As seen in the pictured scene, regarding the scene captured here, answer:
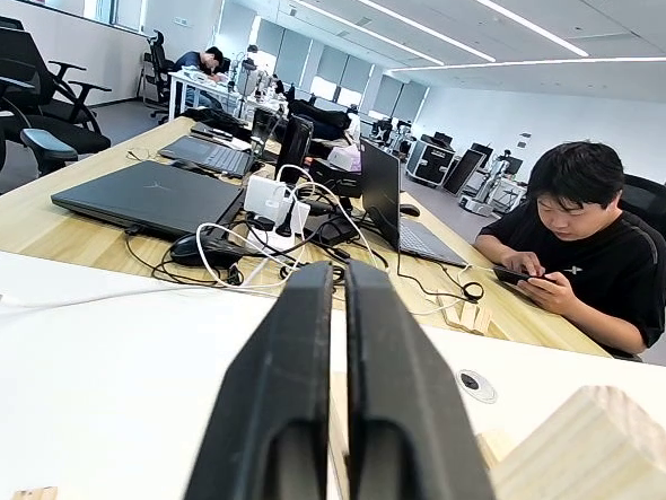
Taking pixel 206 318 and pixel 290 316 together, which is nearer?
pixel 290 316

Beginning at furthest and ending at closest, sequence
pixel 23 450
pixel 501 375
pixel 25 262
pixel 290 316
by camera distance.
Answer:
pixel 501 375 → pixel 25 262 → pixel 23 450 → pixel 290 316

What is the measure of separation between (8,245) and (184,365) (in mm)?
297

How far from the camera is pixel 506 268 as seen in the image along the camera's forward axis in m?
1.002

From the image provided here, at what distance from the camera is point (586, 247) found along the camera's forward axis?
0.894 meters

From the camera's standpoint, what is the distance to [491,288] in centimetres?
89.0

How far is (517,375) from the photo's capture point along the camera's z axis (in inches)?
21.07

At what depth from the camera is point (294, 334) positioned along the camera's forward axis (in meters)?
0.067

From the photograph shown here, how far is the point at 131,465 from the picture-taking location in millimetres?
252

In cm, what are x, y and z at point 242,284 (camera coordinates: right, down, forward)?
(-13.6, 5.2, 51.3)

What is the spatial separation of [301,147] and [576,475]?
1.137 metres

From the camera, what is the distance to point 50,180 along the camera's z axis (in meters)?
0.628

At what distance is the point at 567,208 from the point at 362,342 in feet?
3.112

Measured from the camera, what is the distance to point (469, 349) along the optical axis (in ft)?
1.841

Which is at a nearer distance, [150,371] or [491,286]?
[150,371]

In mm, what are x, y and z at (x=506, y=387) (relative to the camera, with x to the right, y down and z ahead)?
(257, 204, 497)

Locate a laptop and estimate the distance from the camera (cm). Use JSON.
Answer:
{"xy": [150, 195], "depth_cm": 65.5}

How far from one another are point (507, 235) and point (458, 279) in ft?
1.302
